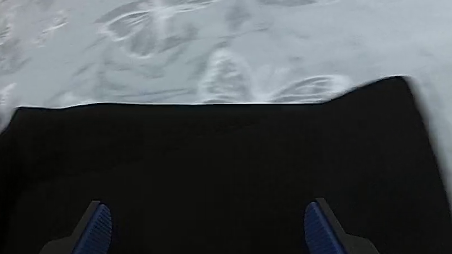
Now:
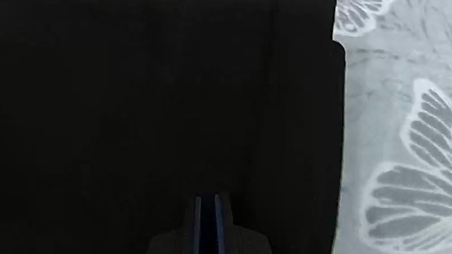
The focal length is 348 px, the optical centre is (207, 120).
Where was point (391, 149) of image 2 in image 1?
out of view
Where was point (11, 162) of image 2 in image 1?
out of view
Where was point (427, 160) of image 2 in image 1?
out of view
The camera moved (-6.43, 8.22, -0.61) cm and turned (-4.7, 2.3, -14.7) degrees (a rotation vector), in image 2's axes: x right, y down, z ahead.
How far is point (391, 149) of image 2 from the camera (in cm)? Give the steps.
Same point in image 1: out of view, so can't triangulate
Depth by eye ≈ 17.3 cm
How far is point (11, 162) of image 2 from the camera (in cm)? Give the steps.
Same point in image 1: out of view, so can't triangulate
Depth by eye ≈ 17.5 cm
